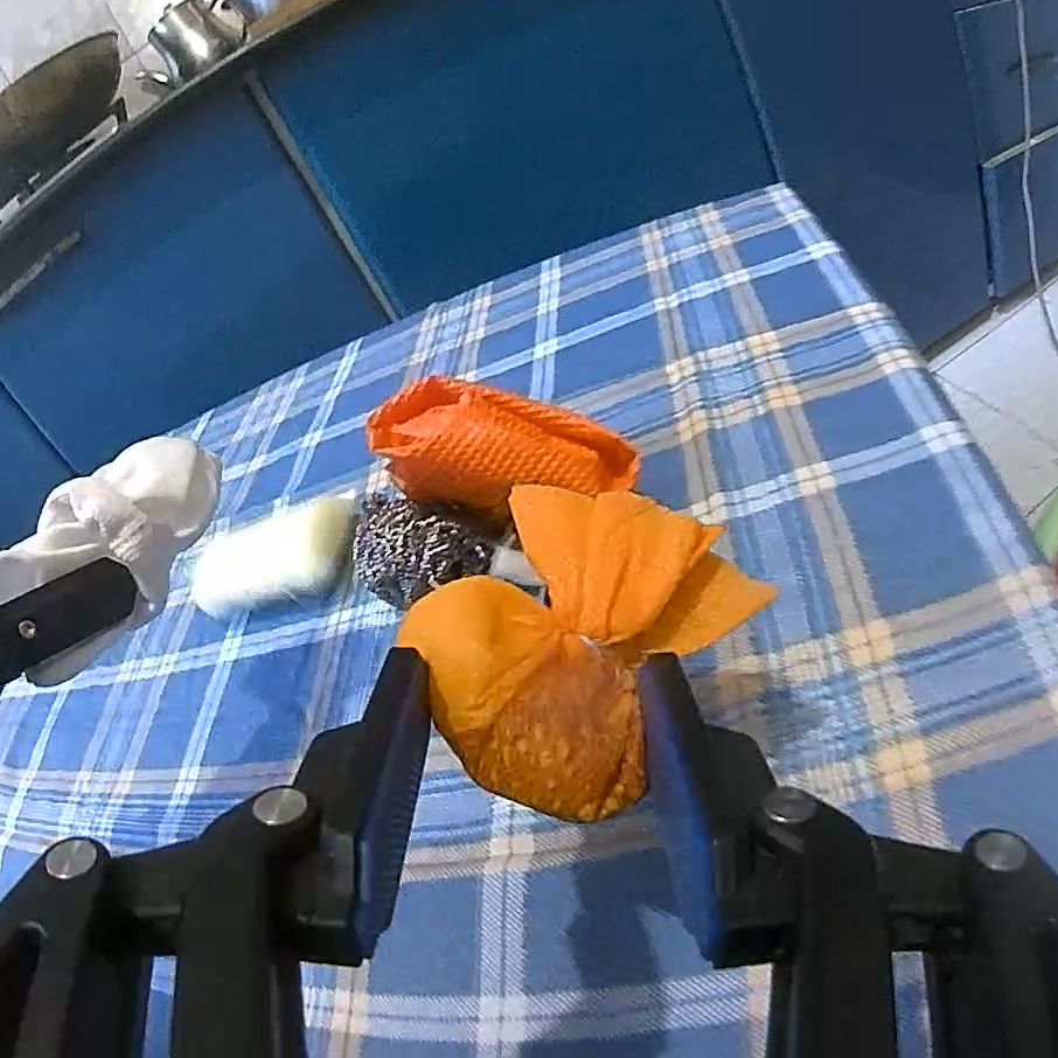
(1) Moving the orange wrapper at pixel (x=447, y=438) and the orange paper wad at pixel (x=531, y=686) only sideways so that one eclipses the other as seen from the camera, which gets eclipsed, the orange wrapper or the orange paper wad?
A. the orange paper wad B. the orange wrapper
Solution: B.
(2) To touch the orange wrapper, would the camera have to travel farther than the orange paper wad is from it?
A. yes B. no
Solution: A.
